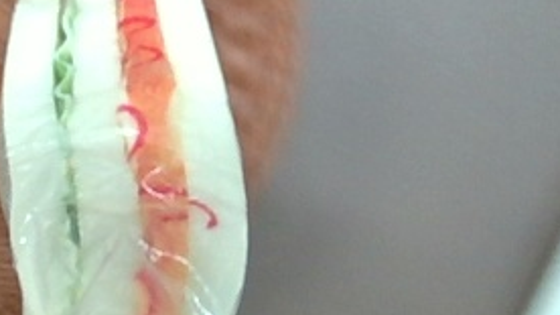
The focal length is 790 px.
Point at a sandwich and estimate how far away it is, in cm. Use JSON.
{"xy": [124, 218], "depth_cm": 15.3}
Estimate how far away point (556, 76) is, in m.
0.400
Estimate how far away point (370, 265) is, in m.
0.416
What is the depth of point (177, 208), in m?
0.154
